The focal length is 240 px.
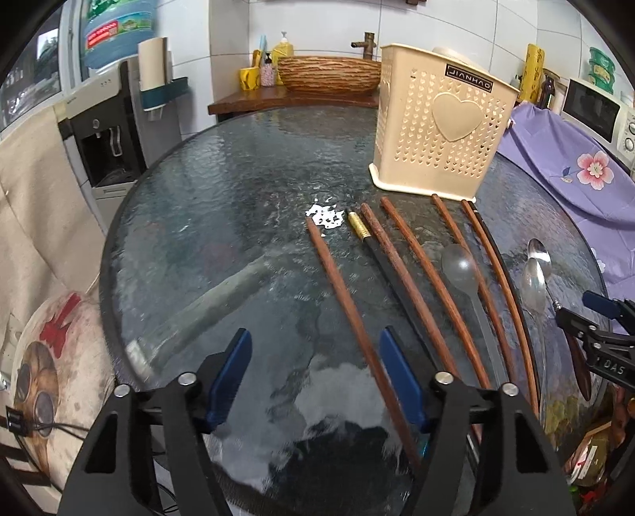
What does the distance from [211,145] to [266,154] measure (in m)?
0.119

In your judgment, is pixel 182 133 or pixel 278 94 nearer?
pixel 278 94

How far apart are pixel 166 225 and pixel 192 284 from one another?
0.087 m

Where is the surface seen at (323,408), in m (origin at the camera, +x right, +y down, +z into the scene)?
(0.003, 0.072, 0.110)

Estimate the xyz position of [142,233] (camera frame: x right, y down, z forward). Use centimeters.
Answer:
(-17.1, -3.3, 19.3)

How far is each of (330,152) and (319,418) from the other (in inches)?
12.19

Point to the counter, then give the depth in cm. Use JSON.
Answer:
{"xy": [222, 222], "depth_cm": 20.3}

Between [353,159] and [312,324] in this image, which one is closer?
[312,324]

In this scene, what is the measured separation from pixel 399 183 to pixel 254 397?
0.238 m

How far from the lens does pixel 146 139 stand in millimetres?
546

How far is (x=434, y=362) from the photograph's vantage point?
0.124 meters

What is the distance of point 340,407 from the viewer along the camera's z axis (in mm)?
111

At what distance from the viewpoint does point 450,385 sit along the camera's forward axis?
6.7cm

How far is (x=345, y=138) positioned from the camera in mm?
355

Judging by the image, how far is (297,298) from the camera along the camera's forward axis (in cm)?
15.5

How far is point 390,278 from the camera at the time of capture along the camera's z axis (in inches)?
6.48

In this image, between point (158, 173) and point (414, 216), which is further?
point (158, 173)

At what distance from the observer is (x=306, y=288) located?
0.526 feet
